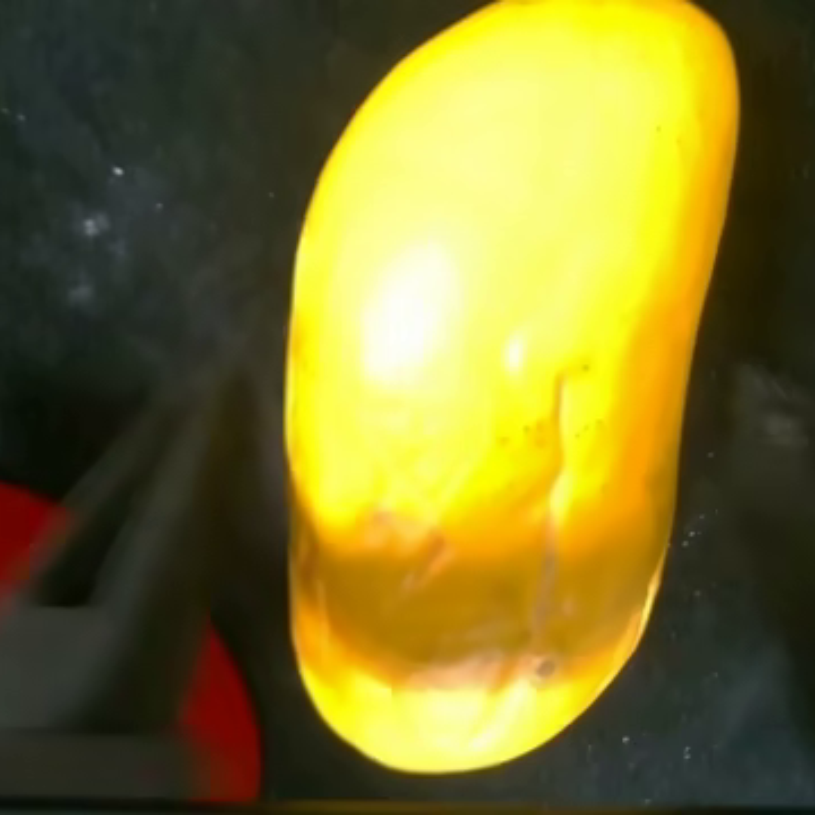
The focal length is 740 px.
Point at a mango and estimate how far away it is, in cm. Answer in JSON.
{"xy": [496, 363], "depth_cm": 8.1}
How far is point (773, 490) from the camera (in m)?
0.10
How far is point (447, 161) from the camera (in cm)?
8.0
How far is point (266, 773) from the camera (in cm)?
17.9
